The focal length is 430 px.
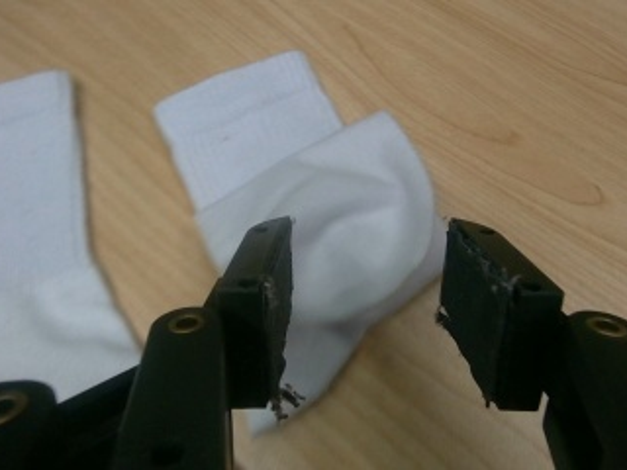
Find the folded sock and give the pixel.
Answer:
(334, 235)

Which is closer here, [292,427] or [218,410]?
[218,410]

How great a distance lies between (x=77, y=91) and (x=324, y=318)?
15.5cm

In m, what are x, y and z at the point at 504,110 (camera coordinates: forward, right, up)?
(0.186, 0.085, 0.055)

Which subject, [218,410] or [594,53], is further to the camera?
[594,53]

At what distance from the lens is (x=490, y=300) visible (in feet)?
0.251

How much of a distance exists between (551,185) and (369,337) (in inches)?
3.90

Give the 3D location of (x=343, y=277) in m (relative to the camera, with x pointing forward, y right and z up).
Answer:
(0.151, 0.011, -0.015)

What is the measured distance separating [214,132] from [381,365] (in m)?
0.118

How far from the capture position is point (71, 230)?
0.169m

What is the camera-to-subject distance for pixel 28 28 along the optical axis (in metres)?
0.214

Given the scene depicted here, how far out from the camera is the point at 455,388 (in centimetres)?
14.4

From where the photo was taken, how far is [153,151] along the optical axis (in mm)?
184

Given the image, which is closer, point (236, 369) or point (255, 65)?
point (236, 369)

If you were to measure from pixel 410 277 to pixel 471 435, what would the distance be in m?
0.056

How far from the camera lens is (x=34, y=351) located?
0.150 metres

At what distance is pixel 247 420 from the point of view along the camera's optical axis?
143mm

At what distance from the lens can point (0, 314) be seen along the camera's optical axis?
0.512 feet
